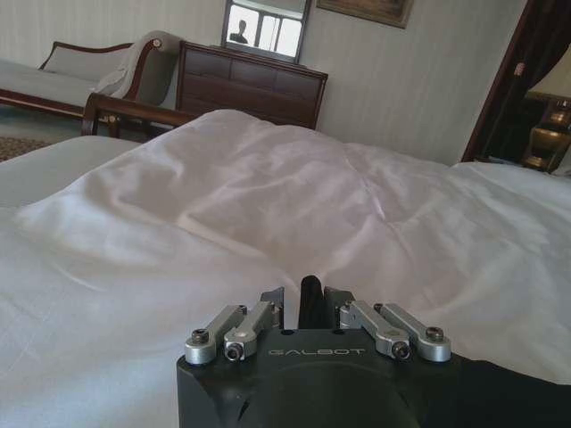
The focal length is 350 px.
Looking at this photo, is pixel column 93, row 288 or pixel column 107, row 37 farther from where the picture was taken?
Pixel column 107, row 37.
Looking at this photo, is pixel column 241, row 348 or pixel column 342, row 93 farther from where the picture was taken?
Pixel column 342, row 93.
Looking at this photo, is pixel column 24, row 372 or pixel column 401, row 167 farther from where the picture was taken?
Pixel column 401, row 167.
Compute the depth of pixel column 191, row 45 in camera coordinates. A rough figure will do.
2669 millimeters.
